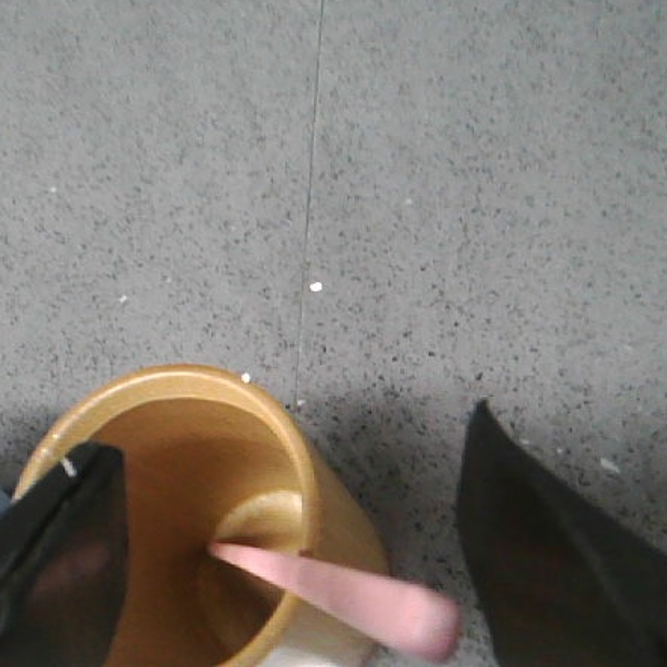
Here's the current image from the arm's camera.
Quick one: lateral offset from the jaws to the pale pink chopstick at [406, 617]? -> Roughly 1.3 cm to the right for the pale pink chopstick at [406, 617].
